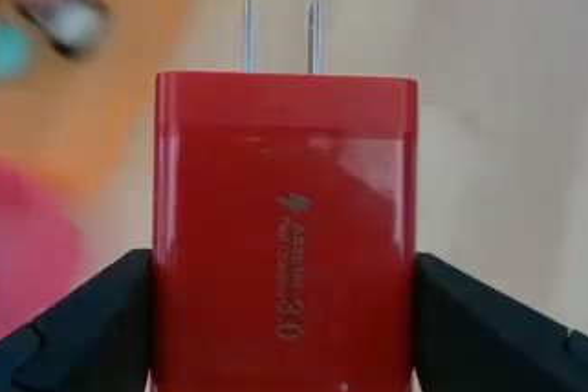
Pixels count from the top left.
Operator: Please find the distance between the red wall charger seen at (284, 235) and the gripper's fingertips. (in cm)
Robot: 1.5 cm
